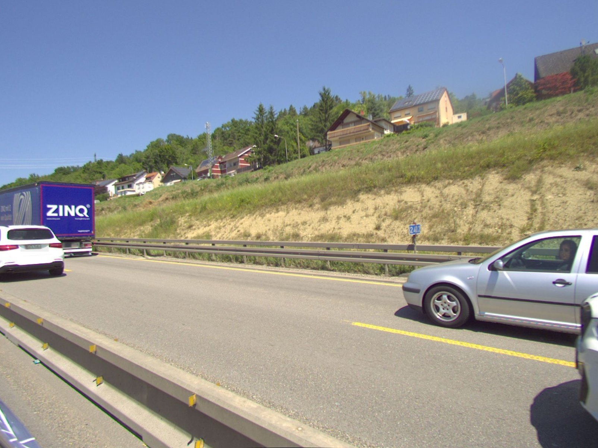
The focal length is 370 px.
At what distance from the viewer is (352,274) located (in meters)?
10.8

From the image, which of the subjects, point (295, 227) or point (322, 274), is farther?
point (295, 227)

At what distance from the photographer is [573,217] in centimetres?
1190

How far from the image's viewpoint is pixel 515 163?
15.8 m

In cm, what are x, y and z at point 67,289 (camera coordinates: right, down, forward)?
(-577, 159, 921)

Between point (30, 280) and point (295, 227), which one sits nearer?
point (30, 280)

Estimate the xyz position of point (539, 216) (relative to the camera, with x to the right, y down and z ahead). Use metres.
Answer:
(8.08, -0.25, 12.67)

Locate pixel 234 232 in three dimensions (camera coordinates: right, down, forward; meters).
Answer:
(-3.77, 0.51, 21.78)

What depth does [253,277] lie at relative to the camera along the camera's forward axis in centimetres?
1106

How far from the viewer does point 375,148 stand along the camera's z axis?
40052 millimetres

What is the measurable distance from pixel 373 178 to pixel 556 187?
26.4 ft

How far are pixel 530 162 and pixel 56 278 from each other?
17.9m

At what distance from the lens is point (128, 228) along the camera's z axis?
3185 cm

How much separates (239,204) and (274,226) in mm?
5570

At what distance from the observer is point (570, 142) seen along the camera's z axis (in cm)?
1531

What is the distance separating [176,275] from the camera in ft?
38.8

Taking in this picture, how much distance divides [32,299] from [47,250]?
104 inches

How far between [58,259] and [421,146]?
32372 millimetres

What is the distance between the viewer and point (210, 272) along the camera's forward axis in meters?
12.2

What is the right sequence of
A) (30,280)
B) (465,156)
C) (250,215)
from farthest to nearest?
1. (250,215)
2. (465,156)
3. (30,280)

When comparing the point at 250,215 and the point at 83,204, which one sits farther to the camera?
the point at 250,215

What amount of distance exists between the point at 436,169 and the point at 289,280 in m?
11.1

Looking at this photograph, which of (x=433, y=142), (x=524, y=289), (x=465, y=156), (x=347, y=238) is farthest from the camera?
(x=433, y=142)
